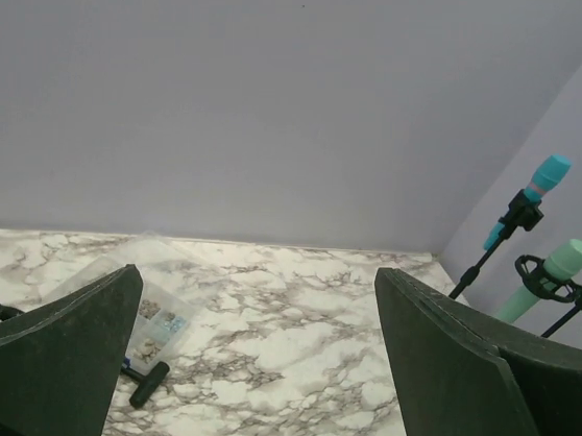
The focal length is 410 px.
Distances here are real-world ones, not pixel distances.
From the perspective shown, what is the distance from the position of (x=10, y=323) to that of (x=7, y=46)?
0.632 meters

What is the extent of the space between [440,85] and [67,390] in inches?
33.53

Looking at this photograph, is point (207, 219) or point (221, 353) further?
point (207, 219)

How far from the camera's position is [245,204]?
2.839 feet

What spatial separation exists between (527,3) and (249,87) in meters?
0.525

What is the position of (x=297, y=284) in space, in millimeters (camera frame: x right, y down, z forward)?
(14, 142, 877)

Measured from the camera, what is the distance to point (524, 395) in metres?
0.064

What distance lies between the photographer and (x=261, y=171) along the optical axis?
2.699 ft

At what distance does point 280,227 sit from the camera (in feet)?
3.074

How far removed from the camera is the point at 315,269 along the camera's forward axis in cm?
93.4

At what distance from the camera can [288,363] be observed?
708 mm

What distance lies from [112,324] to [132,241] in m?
0.738

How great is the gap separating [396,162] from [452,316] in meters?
0.848

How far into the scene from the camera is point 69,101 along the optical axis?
2.065 feet

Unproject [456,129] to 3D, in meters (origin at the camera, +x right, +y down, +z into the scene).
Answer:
(0.358, -0.191, 0.898)

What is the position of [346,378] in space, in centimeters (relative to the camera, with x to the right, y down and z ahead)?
(10.0, 28.7, 72.6)

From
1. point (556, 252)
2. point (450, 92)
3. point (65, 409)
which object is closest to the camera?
point (65, 409)

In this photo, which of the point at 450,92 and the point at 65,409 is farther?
the point at 450,92

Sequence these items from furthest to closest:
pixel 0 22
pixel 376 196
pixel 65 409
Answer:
pixel 376 196 > pixel 0 22 > pixel 65 409

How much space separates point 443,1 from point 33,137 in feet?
2.360

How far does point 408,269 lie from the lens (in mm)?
1060

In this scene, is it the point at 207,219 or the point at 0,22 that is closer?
the point at 0,22

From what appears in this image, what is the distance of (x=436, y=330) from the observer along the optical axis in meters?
0.096
